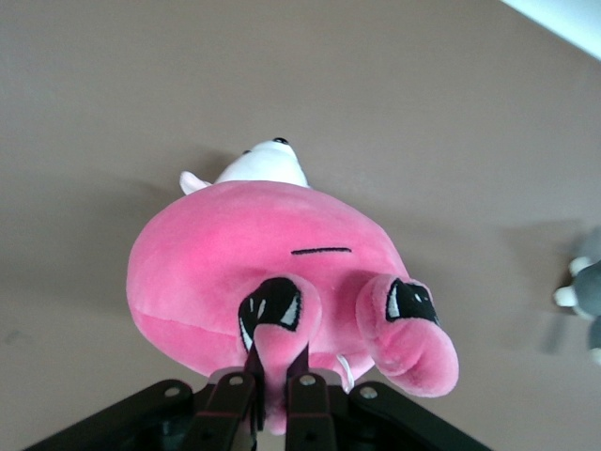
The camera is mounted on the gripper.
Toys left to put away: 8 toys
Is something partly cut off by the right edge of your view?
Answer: Yes, a grey and white plush is cut off there.
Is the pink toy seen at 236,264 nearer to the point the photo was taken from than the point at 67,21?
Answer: yep
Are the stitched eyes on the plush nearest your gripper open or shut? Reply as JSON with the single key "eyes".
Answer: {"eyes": "open"}
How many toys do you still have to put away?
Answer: 8 toys
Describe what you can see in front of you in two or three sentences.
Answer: A pink plush toy with big black-and-white eyes on stalks is right at my black gripper jaws, with a white plush partly hidden behind it. They are on a plain beige-grey surface. Part of a grey and white plush shows at the right edge, and a bright white patch is in the top right corner.
